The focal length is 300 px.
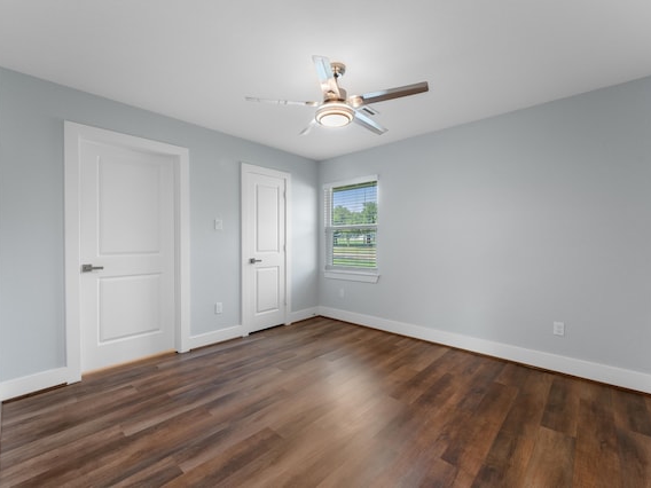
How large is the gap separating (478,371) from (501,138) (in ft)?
7.63

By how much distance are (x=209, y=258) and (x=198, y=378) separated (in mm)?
1345

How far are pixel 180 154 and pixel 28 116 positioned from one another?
1188 millimetres

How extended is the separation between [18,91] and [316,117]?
233cm

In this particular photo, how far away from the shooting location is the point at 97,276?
274 cm

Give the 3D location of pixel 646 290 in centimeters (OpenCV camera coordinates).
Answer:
(255, 37, 250)

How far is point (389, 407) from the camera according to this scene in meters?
2.23

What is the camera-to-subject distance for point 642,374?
2491 mm

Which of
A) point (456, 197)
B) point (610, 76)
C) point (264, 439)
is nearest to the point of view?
point (264, 439)

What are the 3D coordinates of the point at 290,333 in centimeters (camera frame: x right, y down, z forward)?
(-46, 117, 392)

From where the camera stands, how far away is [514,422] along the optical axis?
6.79 feet

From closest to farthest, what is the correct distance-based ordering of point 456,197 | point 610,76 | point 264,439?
1. point 264,439
2. point 610,76
3. point 456,197

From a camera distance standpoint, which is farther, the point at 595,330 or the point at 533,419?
the point at 595,330

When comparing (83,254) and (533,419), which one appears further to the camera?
(83,254)

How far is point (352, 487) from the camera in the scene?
1502 millimetres

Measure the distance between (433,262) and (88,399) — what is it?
3.54 metres

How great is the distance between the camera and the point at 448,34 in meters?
1.95

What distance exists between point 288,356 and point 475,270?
220cm

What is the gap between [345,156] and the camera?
453 cm

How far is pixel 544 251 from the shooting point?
2.93 m

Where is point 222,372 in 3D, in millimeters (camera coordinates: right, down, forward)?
(-944, 1183, 2747)

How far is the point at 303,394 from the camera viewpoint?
2.38 meters

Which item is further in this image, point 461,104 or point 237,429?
point 461,104
